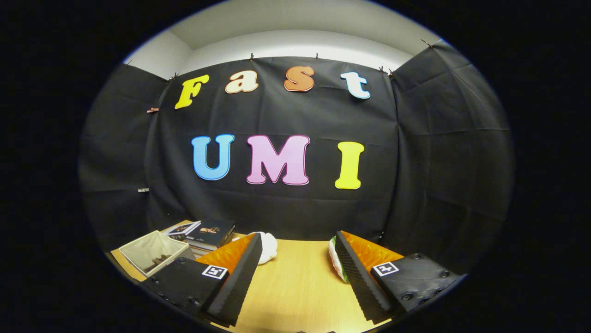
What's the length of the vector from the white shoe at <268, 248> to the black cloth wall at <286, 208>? Estimated: 34.6 cm.
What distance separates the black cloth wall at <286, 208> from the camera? 83.7 cm from the camera.
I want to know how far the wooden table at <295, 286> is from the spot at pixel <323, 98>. Somewhere around 103.5 cm.
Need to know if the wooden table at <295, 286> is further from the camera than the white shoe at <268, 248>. No
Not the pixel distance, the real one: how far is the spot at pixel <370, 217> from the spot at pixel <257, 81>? Roughly 121.7 cm in a straight line.
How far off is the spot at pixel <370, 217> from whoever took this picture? I'd say 85.3 cm.
